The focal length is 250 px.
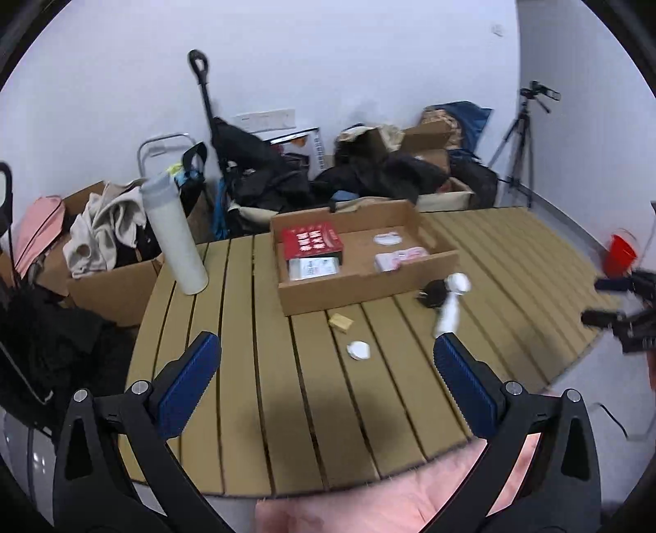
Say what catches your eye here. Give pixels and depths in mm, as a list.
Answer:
- slatted table (312, 394): 284 mm

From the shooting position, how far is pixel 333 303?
38.5cm

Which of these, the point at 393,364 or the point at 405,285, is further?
the point at 405,285

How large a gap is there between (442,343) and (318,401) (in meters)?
0.23

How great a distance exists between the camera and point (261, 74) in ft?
2.49

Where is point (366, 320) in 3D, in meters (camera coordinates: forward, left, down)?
(0.376, -0.063, 0.089)

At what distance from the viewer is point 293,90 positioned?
0.83m

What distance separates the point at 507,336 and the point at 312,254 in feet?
1.21

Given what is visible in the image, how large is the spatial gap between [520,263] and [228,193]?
0.77 metres

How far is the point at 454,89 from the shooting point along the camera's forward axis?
35.29 inches

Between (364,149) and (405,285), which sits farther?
(364,149)

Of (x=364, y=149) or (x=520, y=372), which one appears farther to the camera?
(x=364, y=149)

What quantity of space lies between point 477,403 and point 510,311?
41.3cm

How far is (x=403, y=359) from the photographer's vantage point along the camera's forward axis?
0.32 m

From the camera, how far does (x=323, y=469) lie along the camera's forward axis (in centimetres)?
20.7

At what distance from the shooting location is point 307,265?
407mm

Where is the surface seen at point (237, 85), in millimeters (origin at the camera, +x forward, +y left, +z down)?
(766, 344, -685)

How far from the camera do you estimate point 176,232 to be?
35.1cm
